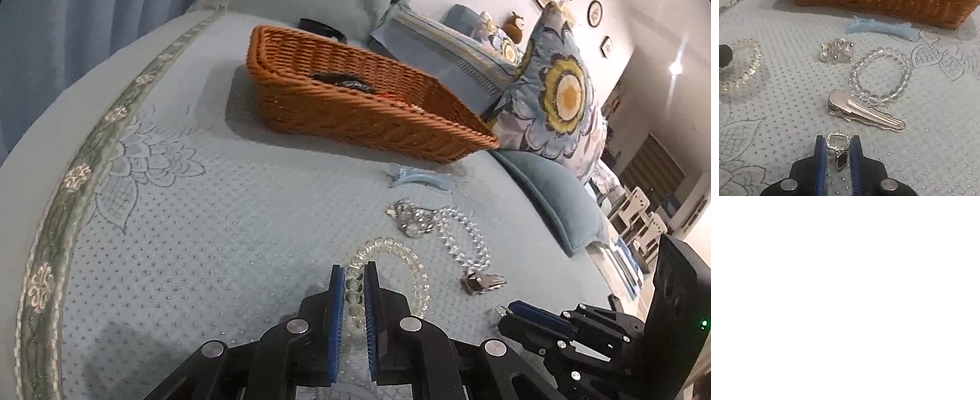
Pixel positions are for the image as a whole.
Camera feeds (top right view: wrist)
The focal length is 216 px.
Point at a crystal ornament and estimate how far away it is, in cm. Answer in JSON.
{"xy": [836, 52], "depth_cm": 20.8}
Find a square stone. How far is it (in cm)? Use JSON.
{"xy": [837, 150], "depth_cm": 12.8}
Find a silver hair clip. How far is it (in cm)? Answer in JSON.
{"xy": [864, 111], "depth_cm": 14.5}
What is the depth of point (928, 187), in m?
0.112
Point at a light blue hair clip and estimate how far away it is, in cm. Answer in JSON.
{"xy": [881, 27], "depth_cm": 22.3}
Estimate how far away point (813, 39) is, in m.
0.227
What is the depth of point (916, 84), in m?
0.171
